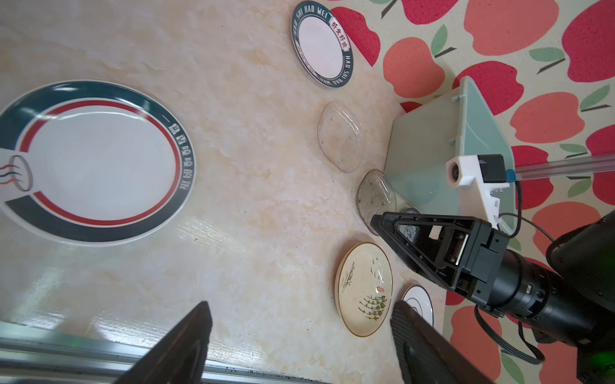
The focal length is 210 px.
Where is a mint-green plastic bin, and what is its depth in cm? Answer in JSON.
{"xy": [449, 128], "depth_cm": 46.5}
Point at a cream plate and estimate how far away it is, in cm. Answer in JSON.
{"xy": [364, 277], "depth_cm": 49.0}
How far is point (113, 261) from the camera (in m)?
0.258
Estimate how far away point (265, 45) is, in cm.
41.2
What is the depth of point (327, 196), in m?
0.462
